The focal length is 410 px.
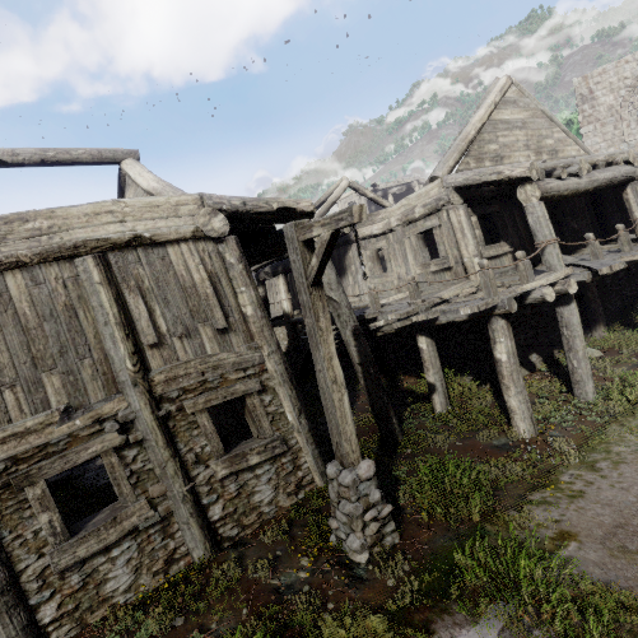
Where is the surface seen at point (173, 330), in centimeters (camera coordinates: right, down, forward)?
(-245, 19, 669)

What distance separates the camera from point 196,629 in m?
5.14

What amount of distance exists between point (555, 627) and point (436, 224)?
9.63 m

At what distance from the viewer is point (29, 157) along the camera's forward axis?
9.56 metres

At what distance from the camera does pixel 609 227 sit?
629 inches

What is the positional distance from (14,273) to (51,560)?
4000 millimetres

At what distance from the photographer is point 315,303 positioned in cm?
568

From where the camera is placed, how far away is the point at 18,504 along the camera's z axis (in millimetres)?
5290

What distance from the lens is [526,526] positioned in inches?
229

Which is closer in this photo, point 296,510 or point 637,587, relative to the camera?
point 637,587

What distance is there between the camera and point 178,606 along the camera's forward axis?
18.5 ft

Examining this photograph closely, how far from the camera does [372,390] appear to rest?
8944mm

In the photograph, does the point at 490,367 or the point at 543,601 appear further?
the point at 490,367

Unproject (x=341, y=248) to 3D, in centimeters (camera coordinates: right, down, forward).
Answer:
(85, -279, 1617)

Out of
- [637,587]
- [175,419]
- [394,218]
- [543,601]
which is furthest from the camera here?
[394,218]

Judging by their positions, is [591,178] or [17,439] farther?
[591,178]

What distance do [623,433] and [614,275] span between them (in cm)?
1000

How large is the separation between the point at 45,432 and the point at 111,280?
238 cm

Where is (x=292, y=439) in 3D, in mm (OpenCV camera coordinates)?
(-534, 2275, 7746)

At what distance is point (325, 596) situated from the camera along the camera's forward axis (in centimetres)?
537

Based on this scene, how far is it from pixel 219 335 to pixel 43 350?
2.68 meters

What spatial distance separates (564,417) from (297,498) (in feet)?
19.1

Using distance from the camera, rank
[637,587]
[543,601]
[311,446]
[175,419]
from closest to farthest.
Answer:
[543,601] < [637,587] < [175,419] < [311,446]
